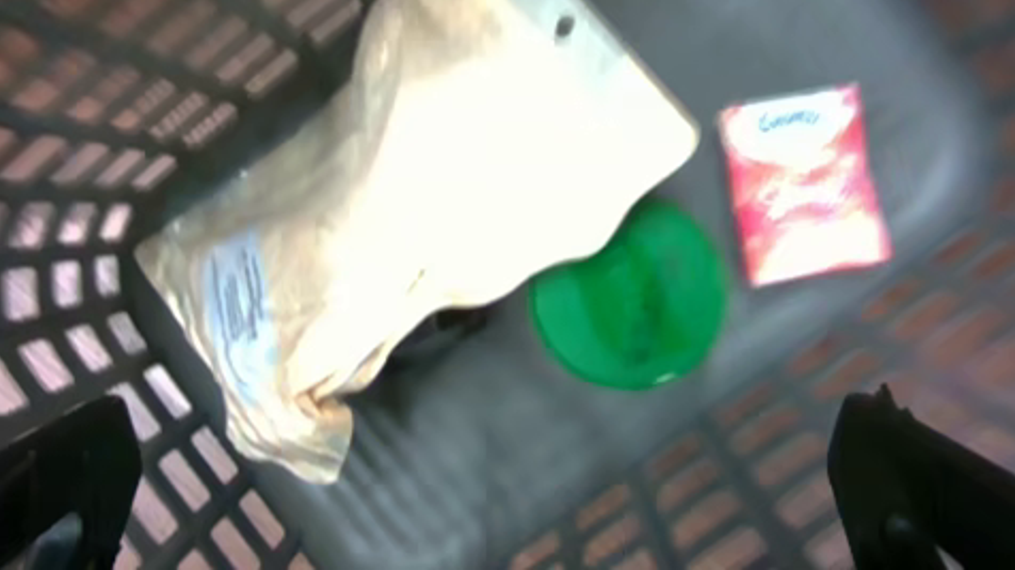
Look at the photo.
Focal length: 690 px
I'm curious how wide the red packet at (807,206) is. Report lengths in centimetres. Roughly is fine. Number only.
5

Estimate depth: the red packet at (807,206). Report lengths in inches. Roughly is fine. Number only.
11

